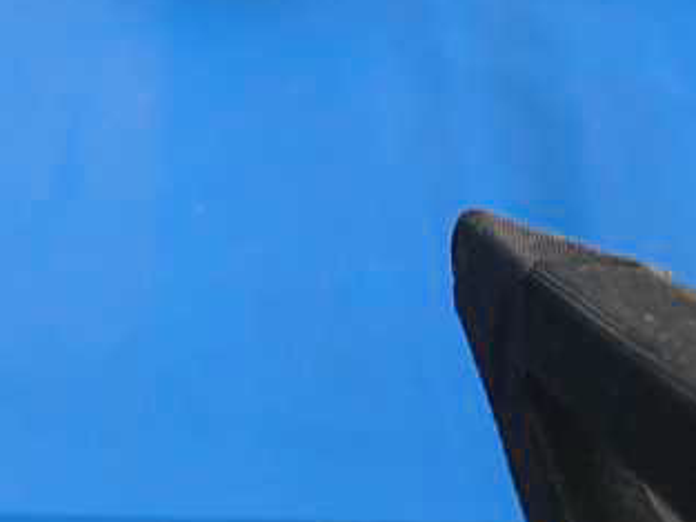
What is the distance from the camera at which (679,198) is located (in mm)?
549

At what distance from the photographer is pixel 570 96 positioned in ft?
1.900

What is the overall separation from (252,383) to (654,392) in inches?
14.48

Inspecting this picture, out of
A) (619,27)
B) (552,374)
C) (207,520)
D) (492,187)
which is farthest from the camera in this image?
(619,27)

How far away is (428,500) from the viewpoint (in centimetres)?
45.1

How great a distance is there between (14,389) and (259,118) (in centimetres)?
15.5

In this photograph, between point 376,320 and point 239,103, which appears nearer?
point 376,320

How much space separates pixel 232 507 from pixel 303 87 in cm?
19.3

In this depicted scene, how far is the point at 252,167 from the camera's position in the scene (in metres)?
0.537

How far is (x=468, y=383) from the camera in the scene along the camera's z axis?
0.482m

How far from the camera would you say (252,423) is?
1.517 ft

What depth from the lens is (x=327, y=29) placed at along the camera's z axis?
0.590 m

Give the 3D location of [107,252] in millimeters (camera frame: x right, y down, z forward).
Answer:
(-86, -3, 503)

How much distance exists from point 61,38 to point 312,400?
200 millimetres

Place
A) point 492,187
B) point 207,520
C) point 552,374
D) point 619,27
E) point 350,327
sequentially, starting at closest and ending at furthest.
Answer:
point 552,374
point 207,520
point 350,327
point 492,187
point 619,27

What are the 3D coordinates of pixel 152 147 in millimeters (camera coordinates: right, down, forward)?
(-75, -43, 538)

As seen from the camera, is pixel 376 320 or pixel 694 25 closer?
pixel 376 320

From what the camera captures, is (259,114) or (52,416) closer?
(52,416)

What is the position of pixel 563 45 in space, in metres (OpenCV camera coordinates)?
(0.089, -0.090, 0.598)

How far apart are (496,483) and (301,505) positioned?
63 millimetres

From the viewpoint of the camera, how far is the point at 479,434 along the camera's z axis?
46.9 centimetres

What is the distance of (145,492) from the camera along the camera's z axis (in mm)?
441
